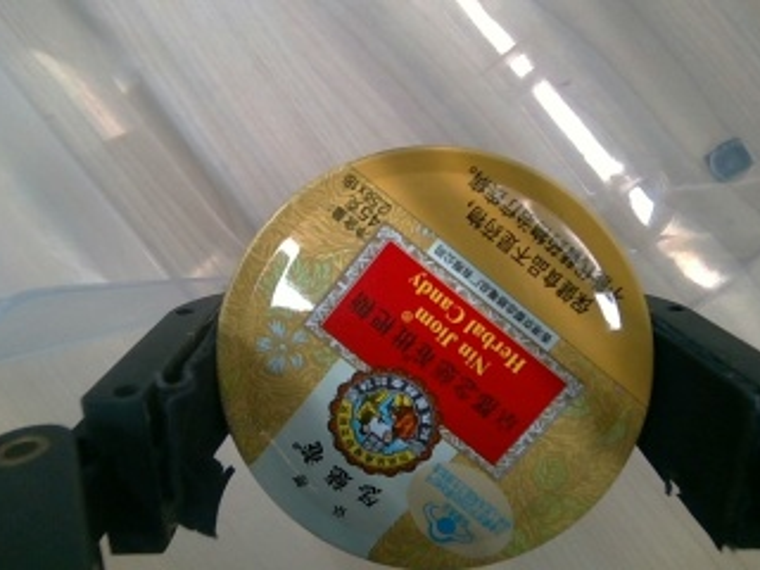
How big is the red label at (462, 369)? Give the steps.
Physical size ≈ 3.2 cm
Edges: (357, 284), (530, 424)
Size in pixels = sqrt((530 - 357)^2 + (424 - 284)^2) = 223 px
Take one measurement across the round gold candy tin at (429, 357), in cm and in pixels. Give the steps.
Physical size ≈ 6.2 cm
Edges: (219, 357), (651, 357)
Size in pixels = 651 - 219 = 432 px
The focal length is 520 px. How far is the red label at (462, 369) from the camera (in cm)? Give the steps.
Depth = focal length * physical size / size in pixels = 520 * 3.2 / 223 = 7.5 cm
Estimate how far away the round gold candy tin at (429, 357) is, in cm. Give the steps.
Depth = focal length * physical size / size in pixels = 520 * 6.2 / 432 = 7.5 cm
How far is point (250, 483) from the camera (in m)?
0.16
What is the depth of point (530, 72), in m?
0.15
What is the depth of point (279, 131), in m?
0.15
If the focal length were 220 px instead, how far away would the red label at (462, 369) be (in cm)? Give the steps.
Depth = focal length * physical size / size in pixels = 220 * 3.2 / 223 = 3.2 cm
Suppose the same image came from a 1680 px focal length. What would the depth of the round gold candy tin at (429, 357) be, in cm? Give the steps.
Depth = focal length * physical size / size in pixels = 1680 * 6.2 / 432 = 24.1 cm
